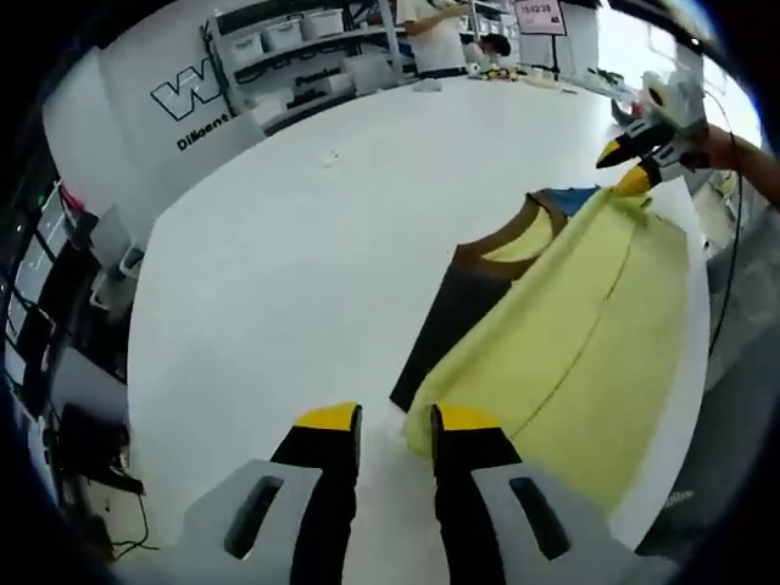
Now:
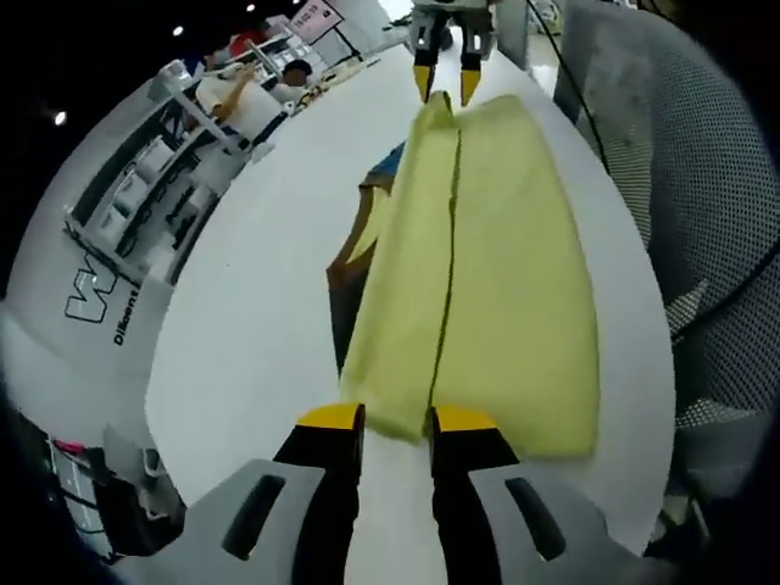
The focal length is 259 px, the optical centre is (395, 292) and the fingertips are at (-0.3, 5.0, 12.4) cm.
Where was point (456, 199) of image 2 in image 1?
[611, 292]
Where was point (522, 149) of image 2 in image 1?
[671, 290]
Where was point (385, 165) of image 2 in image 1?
[559, 196]
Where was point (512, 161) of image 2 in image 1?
[660, 294]
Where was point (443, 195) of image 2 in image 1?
[601, 280]
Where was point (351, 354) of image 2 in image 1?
[452, 357]
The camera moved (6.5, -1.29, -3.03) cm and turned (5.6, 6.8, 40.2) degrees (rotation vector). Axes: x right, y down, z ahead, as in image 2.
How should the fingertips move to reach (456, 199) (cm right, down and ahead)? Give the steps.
Match in image 1: (611, 292)
Lens distortion: too large to triangulate
Depth: about 21.3 cm
Right of the camera: about 5.3 cm
Down from the camera: about -8.2 cm
Offset = (right, down, depth) - fingertips = (5.3, -8.2, 21.3) - (-0.3, 5.0, 12.4) = (5.6, -13.2, 8.9) cm
Between the fingers? no
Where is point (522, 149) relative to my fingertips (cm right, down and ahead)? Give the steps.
Match in image 1: (671, 290)
Lens distortion: too large to triangulate
Depth: about 20.2 cm
Right of the camera: about 12.3 cm
Down from the camera: about -13.9 cm
Offset = (right, down, depth) - fingertips = (12.3, -13.9, 20.2) - (-0.3, 5.0, 12.4) = (12.6, -18.9, 7.8) cm
Between the fingers? no
